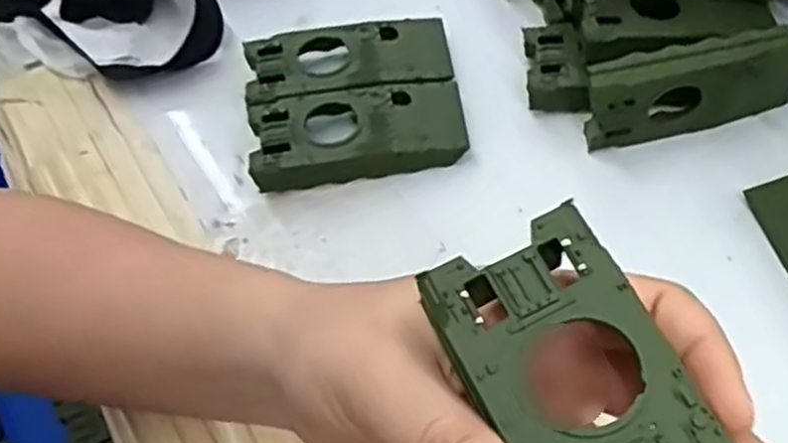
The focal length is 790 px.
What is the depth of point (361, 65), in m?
0.404
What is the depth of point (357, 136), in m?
0.386
